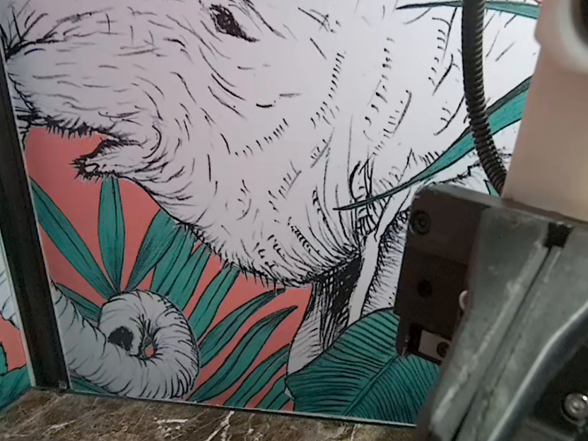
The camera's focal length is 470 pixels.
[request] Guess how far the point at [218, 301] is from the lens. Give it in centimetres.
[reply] Approximately 74.6 centimetres.
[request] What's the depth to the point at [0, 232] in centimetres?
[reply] Approximately 80.3 centimetres.
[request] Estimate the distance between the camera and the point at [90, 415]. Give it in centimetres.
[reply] Approximately 71.2 centimetres.
